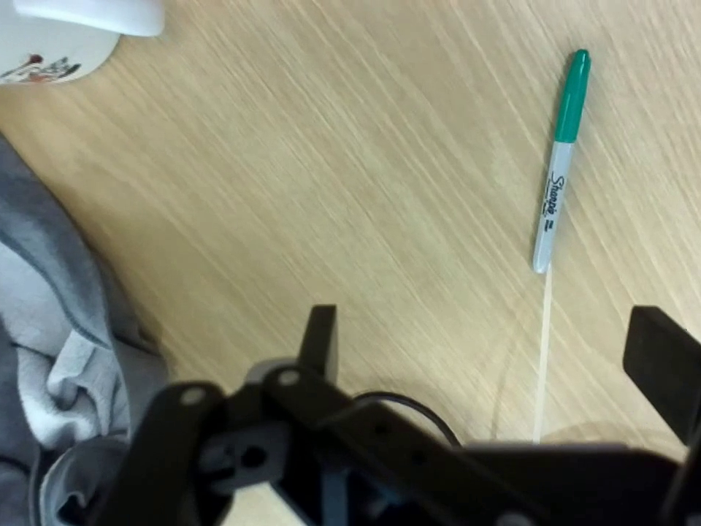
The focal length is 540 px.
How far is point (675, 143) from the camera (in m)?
0.326
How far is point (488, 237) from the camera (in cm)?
35.2
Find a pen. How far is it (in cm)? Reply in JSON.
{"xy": [575, 86], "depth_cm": 30.6}
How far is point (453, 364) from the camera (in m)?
0.390
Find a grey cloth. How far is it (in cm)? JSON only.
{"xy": [36, 371], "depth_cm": 35.8}
